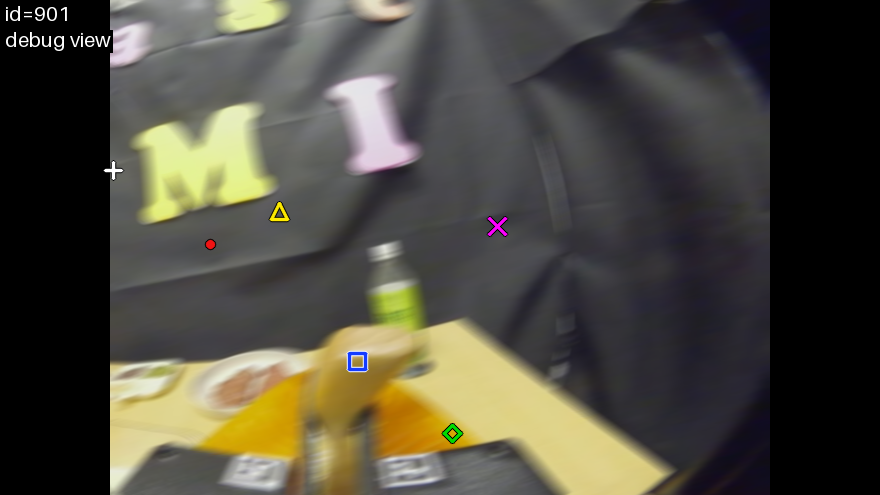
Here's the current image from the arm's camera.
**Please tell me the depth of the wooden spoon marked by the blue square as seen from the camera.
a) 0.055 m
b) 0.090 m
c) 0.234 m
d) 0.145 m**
b

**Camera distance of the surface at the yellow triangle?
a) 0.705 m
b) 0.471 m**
a

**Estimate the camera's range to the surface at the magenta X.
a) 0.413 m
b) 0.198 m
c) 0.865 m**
c

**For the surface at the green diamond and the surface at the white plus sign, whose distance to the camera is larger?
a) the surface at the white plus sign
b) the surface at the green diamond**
a

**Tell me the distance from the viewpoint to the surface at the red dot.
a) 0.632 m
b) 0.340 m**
a

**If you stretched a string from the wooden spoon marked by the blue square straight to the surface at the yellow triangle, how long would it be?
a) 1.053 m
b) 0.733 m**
b

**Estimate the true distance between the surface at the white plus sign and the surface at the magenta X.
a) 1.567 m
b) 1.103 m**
b

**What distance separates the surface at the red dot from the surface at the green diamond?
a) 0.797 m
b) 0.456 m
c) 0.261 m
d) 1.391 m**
a

